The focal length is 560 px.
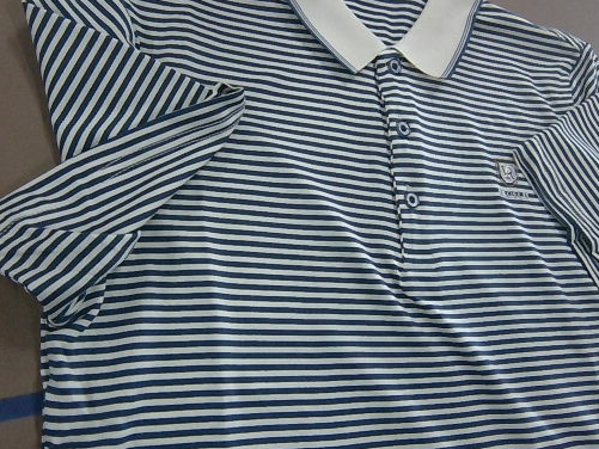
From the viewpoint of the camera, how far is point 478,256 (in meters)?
0.382

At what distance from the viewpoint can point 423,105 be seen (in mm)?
400

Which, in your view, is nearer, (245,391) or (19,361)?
(19,361)

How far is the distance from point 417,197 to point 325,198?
2.73 inches

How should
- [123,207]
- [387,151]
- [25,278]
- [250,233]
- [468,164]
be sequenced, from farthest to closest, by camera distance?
[468,164]
[387,151]
[250,233]
[123,207]
[25,278]

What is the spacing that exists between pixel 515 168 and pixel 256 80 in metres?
0.211

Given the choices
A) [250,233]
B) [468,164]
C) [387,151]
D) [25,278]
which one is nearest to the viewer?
[25,278]

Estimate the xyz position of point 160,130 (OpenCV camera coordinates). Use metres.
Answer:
(-0.077, -0.052, 0.310)

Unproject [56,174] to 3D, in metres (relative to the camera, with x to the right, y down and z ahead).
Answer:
(-0.124, -0.025, 0.285)

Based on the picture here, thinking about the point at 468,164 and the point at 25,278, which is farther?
the point at 468,164

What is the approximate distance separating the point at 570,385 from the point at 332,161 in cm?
22.4

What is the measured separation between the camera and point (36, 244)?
0.268 m

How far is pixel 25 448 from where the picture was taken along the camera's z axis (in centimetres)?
25.7

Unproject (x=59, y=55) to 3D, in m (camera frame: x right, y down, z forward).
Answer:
(-0.130, -0.091, 0.299)

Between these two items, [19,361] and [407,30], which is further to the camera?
[407,30]

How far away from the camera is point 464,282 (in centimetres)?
37.1

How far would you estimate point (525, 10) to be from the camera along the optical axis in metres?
0.477

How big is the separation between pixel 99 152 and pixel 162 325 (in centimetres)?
9.7

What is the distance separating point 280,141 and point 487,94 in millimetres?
187

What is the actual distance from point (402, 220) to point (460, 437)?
13.7cm

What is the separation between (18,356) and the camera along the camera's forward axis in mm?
265

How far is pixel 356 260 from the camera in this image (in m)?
0.341

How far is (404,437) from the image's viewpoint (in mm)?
325
